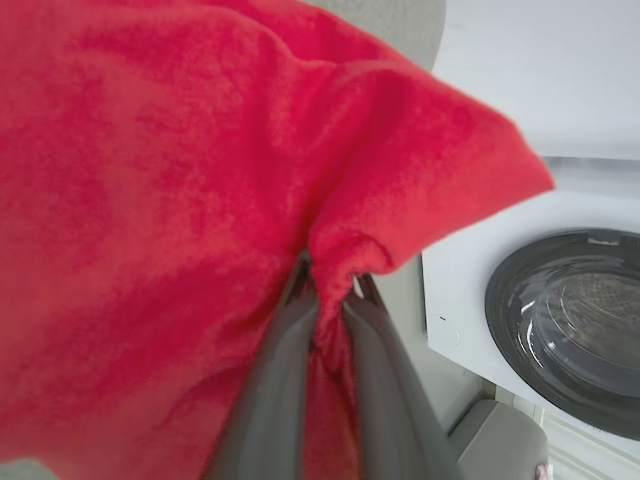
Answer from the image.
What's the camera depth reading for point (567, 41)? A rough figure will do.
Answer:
Its depth is about 468 millimeters.
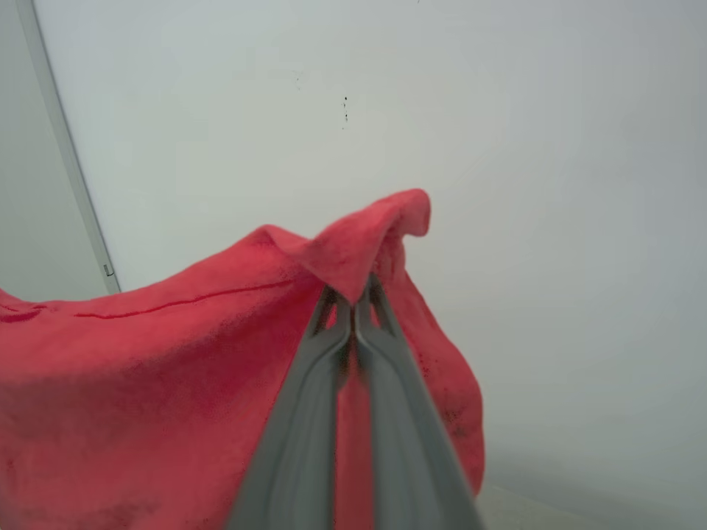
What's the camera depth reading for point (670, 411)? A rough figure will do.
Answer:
Its depth is about 508 millimeters.
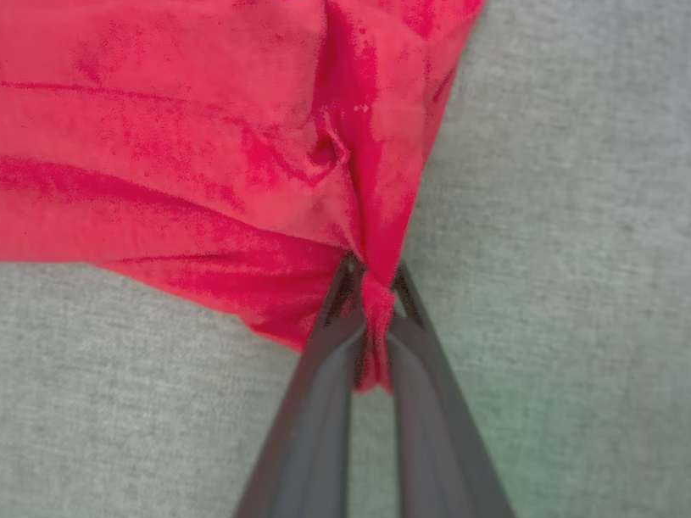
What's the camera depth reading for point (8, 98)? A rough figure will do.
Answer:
Its depth is about 99 millimeters.
